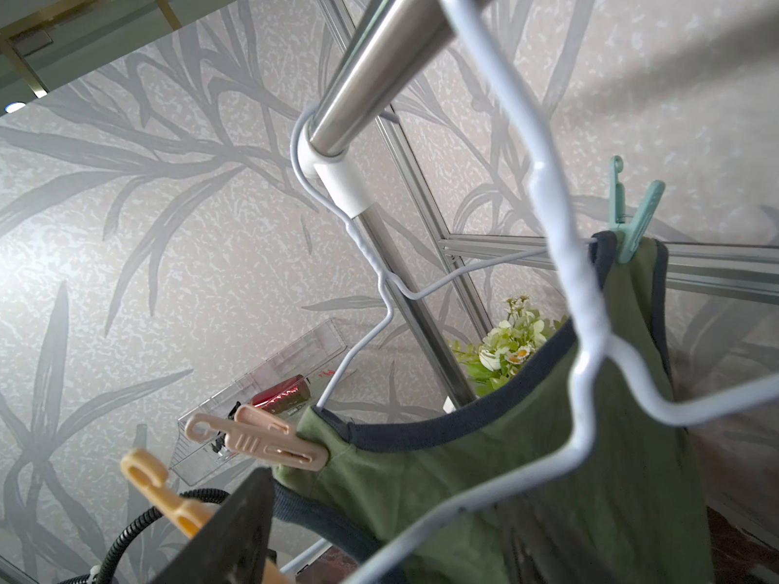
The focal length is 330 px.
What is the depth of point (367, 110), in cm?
12.2
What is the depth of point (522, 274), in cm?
58.3
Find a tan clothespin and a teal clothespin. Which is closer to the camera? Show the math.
Tan clothespin: pixel (262, 436), depth ≈ 17.6 cm
Teal clothespin: pixel (635, 228), depth ≈ 24.1 cm
Depths: 17.6 < 24.1
Closer to the camera: tan clothespin
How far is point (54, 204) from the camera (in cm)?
52.8
